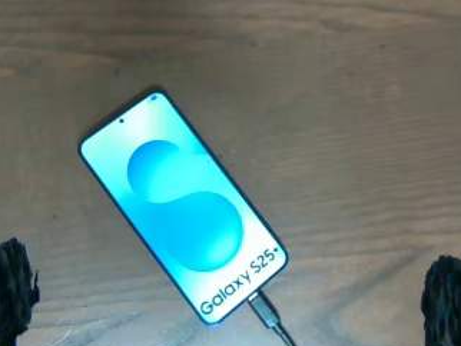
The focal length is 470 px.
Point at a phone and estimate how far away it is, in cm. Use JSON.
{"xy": [206, 235], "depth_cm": 32.0}
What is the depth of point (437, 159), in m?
0.369
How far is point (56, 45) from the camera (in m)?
0.345
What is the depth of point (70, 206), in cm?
32.2
